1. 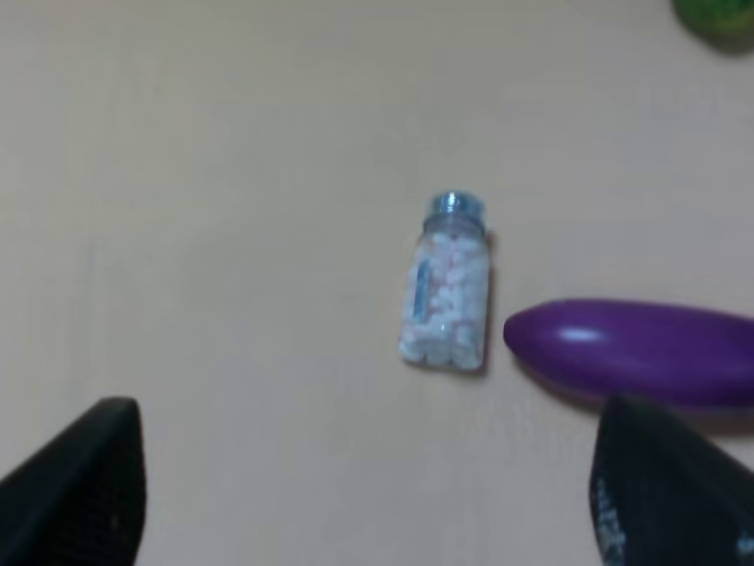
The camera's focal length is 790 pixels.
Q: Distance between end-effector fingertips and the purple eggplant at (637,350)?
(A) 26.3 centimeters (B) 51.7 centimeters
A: A
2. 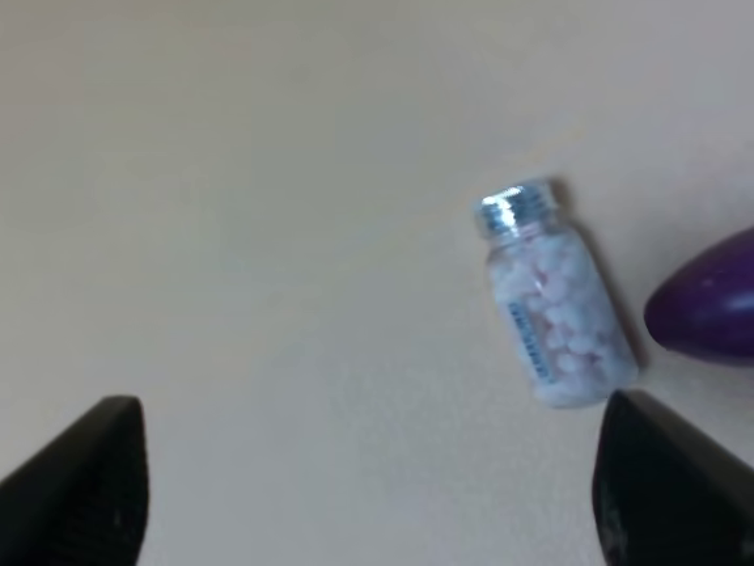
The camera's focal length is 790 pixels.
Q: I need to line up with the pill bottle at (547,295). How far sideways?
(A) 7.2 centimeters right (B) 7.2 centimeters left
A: A
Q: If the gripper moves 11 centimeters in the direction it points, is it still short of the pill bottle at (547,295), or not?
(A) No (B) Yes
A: B
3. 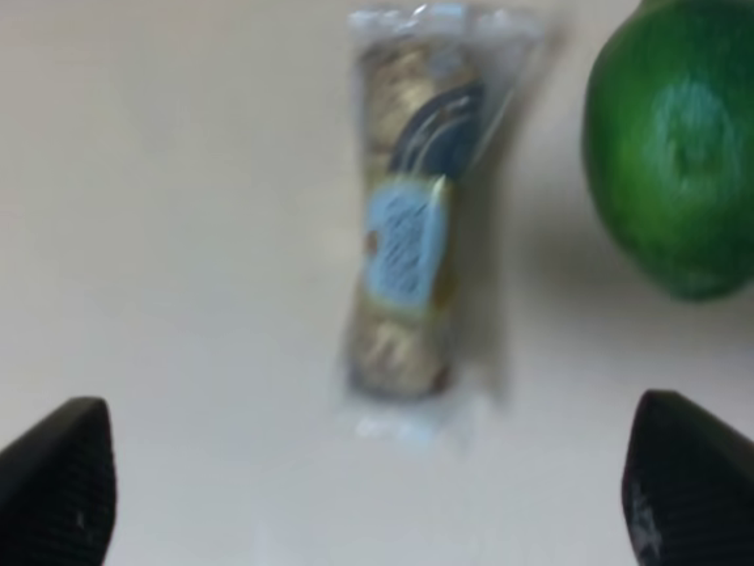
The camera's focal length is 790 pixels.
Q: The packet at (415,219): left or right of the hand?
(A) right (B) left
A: A
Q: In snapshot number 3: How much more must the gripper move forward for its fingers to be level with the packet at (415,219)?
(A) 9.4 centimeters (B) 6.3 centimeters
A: A
